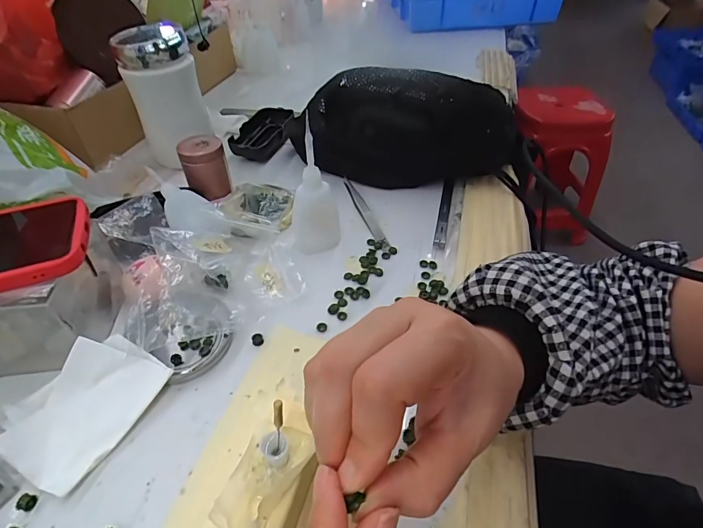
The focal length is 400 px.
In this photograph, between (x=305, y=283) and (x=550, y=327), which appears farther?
(x=305, y=283)

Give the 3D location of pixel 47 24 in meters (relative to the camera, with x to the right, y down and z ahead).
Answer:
(-0.327, -0.257, 0.433)

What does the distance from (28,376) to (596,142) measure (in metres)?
1.614

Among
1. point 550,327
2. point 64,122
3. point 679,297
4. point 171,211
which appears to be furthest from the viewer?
point 64,122

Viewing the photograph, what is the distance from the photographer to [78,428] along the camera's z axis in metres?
0.254

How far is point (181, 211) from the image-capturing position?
1.244 ft

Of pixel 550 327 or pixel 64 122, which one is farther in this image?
pixel 64 122

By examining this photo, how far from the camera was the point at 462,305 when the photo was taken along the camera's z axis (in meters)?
0.261

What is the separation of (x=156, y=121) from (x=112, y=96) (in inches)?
2.76

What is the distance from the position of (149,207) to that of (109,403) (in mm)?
186

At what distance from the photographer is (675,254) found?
0.298m

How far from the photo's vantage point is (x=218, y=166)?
417 mm

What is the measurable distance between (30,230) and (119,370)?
0.593 feet

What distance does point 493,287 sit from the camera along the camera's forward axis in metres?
0.243

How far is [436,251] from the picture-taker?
378 mm

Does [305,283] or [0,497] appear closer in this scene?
[0,497]

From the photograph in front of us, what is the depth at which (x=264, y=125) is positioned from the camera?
1.852 feet

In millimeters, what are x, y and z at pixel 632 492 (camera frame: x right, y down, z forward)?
(294, 239, 422)

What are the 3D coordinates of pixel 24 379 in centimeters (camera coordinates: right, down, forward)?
(-23.8, 8.4, 29.3)

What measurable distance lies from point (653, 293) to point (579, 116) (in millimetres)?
1271

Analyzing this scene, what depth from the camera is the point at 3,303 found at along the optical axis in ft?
0.808

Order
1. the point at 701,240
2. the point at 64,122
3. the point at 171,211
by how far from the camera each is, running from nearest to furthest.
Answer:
the point at 171,211 < the point at 64,122 < the point at 701,240

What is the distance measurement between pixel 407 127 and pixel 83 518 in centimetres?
40.7
